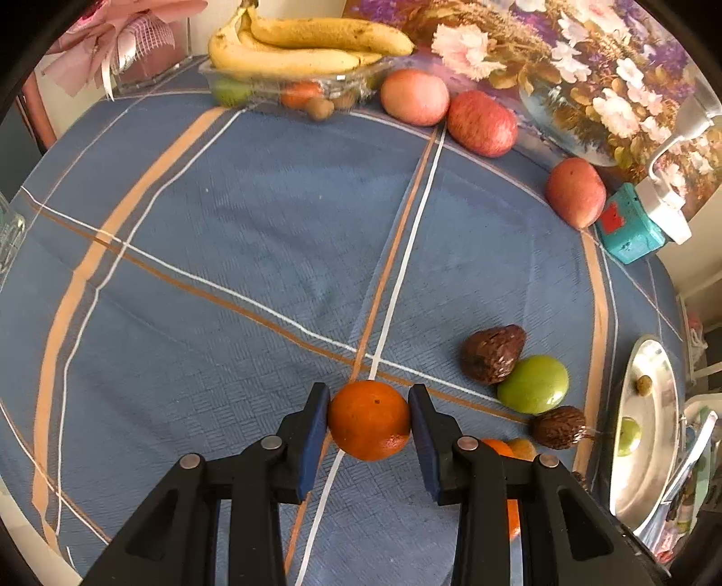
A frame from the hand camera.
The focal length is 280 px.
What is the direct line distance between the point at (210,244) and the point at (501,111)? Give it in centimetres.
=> 28.3 centimetres.
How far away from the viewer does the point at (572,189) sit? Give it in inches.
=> 7.8 inches.
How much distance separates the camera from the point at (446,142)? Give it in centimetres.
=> 22.7 centimetres.
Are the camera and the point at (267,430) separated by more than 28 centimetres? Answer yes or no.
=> No.
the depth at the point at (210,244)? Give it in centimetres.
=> 15.2 centimetres.
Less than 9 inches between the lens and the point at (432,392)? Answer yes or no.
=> Yes.
